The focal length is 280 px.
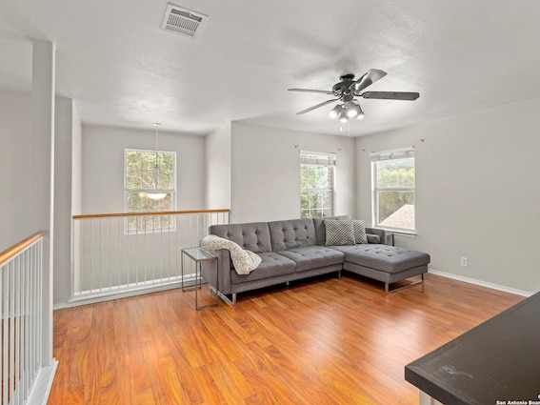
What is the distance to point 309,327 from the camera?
2.81m

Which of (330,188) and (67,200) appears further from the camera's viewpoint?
(330,188)

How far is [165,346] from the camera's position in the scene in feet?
8.17

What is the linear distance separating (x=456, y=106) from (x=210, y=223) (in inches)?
165

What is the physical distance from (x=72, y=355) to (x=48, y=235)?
1.03 m

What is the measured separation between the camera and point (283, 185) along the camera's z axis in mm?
5130

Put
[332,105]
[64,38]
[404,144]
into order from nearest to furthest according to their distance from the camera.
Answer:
[64,38], [332,105], [404,144]

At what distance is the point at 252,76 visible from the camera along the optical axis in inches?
111

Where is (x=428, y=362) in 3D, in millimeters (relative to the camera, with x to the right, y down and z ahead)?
(367, 372, 646)

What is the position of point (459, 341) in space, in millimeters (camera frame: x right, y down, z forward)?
(502, 368, 735)

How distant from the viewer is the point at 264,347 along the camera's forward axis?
2.45 m

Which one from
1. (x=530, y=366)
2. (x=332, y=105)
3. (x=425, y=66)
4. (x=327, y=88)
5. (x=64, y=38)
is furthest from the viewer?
(x=332, y=105)

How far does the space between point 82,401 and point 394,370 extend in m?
2.19

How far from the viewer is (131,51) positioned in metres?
2.35

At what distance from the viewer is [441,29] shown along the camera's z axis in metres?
2.00

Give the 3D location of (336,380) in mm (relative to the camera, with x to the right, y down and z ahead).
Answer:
(482, 1284, 2014)

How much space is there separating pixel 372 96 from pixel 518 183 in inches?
104

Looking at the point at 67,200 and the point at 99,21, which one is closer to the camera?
the point at 99,21

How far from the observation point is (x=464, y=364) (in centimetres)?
64

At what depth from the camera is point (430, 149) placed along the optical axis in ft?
14.9

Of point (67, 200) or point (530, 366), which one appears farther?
point (67, 200)

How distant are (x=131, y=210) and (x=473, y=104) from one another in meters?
5.69

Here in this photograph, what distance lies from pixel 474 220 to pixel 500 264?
654 mm
